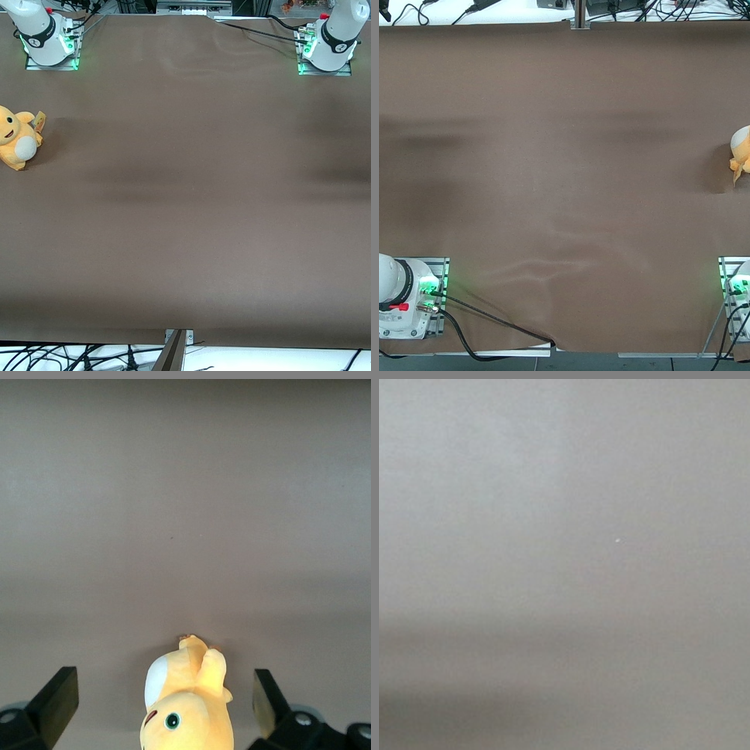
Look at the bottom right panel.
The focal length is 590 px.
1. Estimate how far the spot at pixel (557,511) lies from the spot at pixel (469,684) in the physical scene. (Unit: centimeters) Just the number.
19.1
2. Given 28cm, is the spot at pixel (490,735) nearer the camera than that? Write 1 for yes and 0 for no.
0
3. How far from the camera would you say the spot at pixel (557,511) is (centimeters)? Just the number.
57.1
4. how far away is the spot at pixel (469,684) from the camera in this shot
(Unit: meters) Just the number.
0.575
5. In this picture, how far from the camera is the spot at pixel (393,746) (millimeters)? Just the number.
567
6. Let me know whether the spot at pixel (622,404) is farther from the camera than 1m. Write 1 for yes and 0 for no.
0
